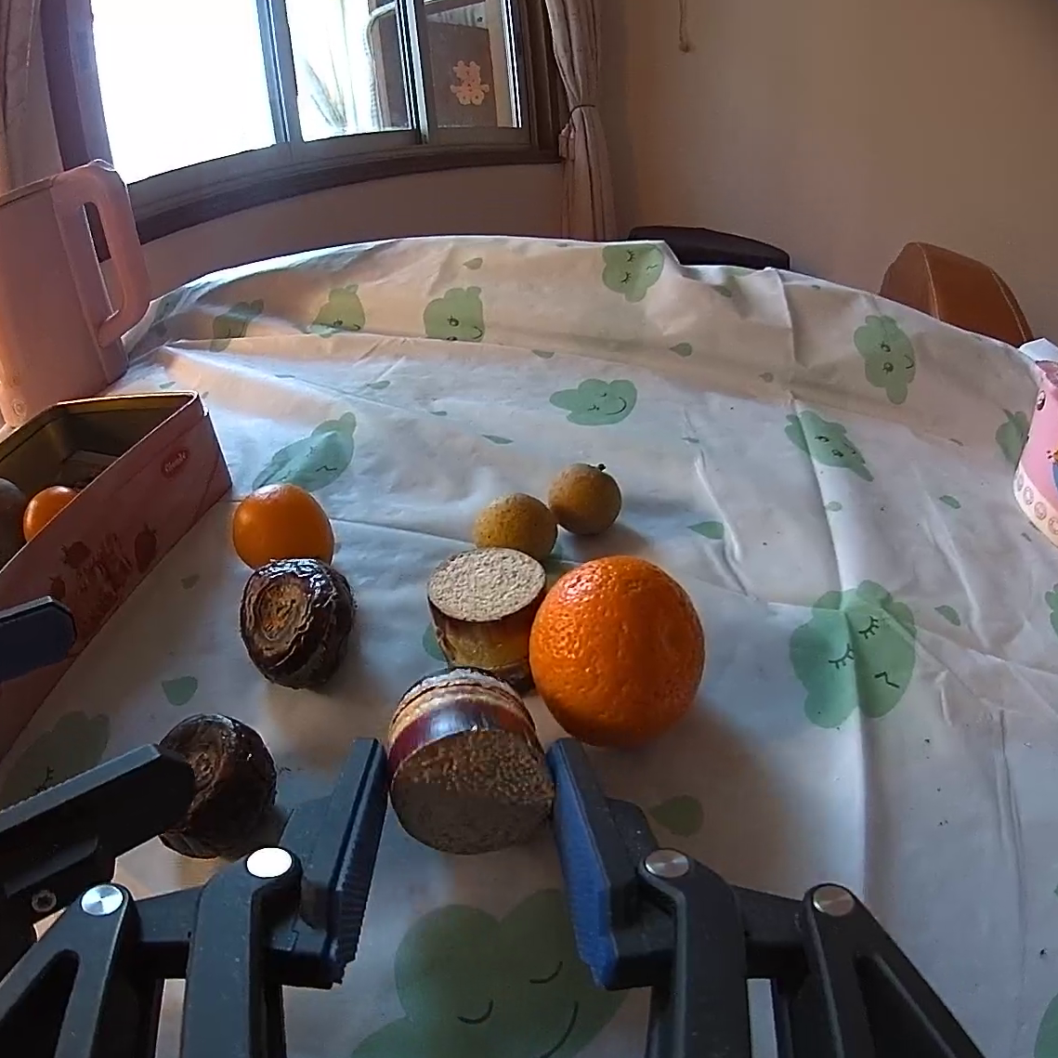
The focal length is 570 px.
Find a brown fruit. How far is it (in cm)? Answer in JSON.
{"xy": [581, 496], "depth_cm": 18.9}
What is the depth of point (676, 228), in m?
1.73
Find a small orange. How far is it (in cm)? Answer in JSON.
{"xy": [277, 521], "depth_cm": 18.2}
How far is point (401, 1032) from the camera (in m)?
0.10
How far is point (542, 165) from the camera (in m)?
1.68
